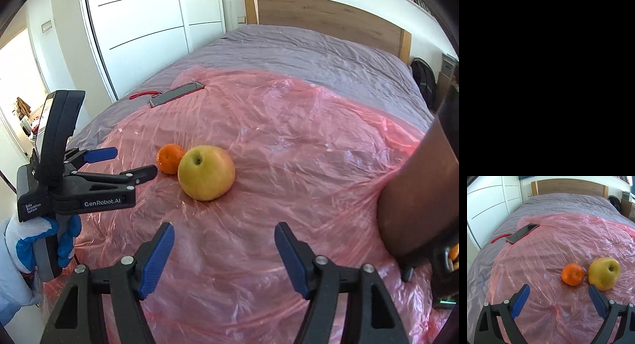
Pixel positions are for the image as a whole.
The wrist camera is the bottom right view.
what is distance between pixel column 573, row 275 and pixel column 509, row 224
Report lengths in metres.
0.499 metres
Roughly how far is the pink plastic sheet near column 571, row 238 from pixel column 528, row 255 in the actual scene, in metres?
0.128 metres
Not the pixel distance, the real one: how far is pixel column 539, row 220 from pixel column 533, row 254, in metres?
0.241 metres
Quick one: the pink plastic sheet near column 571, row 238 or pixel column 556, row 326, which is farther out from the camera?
the pink plastic sheet near column 571, row 238
